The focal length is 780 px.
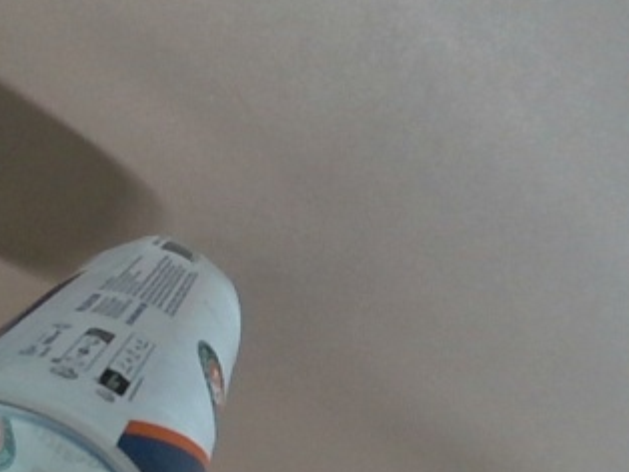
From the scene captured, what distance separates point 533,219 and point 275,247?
0.475ft

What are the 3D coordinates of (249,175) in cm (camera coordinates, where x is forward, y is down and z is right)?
(38.3, -2.9, -3.3)

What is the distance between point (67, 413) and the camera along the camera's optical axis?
0.144 meters

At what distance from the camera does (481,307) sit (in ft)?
1.541

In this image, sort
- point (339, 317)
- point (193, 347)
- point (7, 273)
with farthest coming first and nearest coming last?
1. point (339, 317)
2. point (7, 273)
3. point (193, 347)

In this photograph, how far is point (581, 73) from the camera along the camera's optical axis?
404mm

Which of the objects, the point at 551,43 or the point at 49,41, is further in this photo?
the point at 551,43

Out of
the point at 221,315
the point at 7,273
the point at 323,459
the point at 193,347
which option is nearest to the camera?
the point at 193,347

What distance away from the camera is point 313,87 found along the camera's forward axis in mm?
368

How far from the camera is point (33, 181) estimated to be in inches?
13.87

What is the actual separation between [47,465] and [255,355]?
241mm

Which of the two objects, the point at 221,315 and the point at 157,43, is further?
the point at 157,43

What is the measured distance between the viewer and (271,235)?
404 millimetres

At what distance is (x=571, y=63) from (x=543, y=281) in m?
0.132

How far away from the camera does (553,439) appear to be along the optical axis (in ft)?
1.822

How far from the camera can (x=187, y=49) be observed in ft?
1.122

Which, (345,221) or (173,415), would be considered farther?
(345,221)

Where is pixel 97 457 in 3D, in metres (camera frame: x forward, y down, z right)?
(0.140, 0.042, -0.041)

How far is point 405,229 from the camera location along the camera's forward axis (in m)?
0.426

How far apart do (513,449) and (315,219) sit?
256 millimetres

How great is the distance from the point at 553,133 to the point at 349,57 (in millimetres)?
121

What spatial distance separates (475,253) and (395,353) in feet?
0.252

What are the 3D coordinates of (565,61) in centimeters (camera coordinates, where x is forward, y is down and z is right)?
(39.8, -8.3, 11.9)
